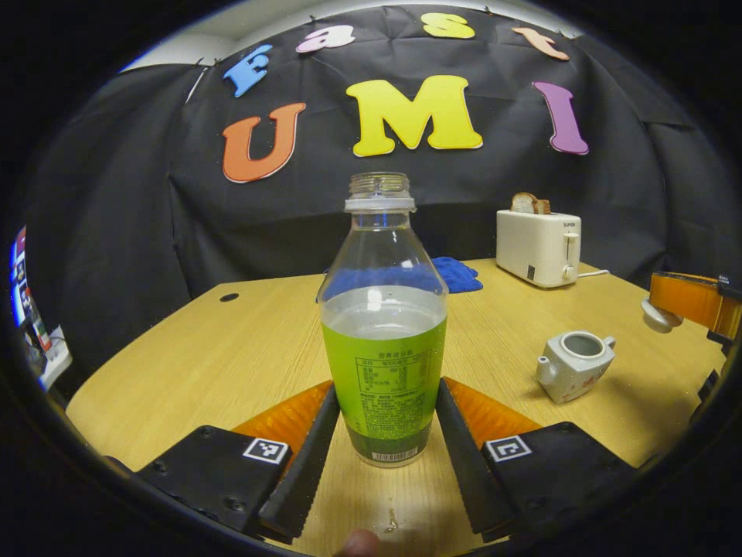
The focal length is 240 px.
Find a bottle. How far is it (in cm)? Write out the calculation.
Position in the image: (382, 291)
Edge pixels: (321, 318), (446, 321)
Size in the image = sqrt((446 - 321)^2 + (321 - 318)^2) = 125 px
True size: about 5.1 cm
Distance = focal length * true size / size in the image = 240 * 5.1 / 125 = 9.8 cm
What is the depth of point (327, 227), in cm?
57.2
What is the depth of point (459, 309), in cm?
36.0
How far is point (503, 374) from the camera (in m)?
0.207
